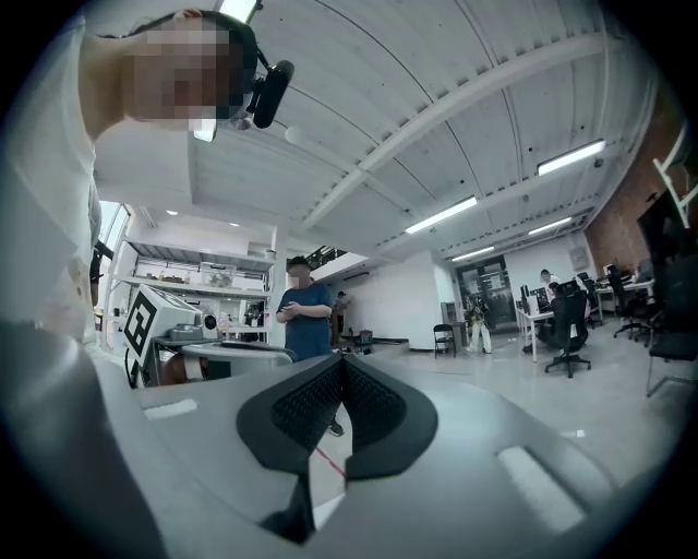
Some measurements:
[INFO] person position in the image: column 303, row 318
[INFO] viewer distance to point column 268, row 314: 2.10 m
